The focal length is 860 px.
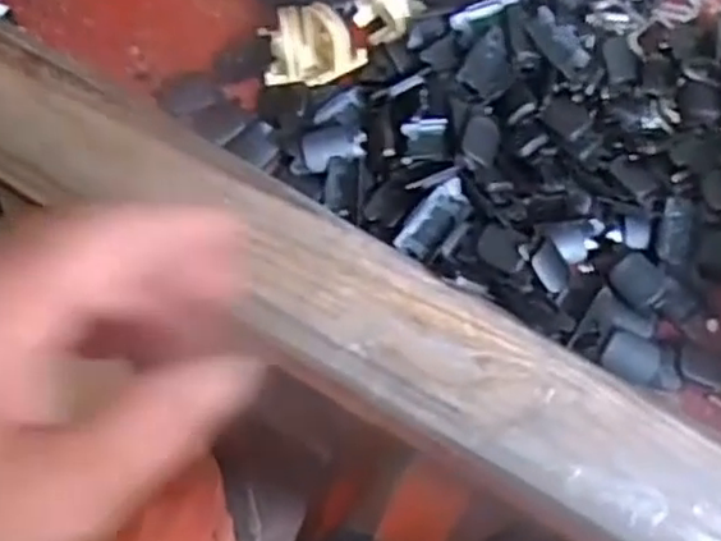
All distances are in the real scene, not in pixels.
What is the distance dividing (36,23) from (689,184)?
0.777ft

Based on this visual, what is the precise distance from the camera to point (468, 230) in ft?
0.91

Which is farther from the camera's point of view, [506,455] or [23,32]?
[23,32]

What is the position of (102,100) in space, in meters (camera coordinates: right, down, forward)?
(-0.086, -0.057, 0.288)

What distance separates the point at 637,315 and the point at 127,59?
0.20m

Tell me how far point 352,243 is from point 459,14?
0.300ft

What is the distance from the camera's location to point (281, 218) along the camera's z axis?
10.74 inches

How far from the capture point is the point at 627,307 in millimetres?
272

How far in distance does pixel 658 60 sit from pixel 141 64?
183 mm

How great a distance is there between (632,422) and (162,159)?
0.17m

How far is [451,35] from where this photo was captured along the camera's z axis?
0.959 ft

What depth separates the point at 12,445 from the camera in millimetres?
170

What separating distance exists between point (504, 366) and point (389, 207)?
0.209ft

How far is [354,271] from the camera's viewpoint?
0.27 m

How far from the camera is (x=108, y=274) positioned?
7.44 inches

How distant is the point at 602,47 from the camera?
0.29 meters

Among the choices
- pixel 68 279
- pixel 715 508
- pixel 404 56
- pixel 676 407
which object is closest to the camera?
pixel 68 279

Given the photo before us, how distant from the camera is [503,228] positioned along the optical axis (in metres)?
0.27

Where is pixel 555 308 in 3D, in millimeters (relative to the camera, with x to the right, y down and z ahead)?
(61, 12, 269)

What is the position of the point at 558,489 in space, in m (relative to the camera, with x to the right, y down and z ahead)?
(0.056, 0.062, 0.244)

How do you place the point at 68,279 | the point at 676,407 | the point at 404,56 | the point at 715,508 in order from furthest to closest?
the point at 404,56 > the point at 676,407 > the point at 715,508 > the point at 68,279

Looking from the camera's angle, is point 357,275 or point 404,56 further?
point 404,56

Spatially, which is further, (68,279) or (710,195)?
(710,195)
